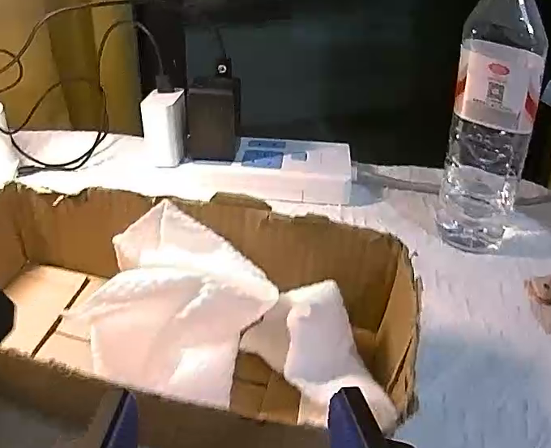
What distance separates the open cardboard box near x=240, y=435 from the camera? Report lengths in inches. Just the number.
7.0
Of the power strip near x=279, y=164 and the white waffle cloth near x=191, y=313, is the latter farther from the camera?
no
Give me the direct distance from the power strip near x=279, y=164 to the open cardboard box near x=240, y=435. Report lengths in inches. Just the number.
11.0
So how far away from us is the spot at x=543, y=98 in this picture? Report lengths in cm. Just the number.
43.4
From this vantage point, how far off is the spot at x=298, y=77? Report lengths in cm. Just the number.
85.9
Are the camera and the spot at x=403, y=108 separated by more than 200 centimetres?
no
